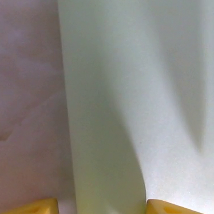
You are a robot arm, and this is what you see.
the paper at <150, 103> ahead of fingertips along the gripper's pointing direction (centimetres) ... 3
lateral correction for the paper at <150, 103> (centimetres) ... right 2
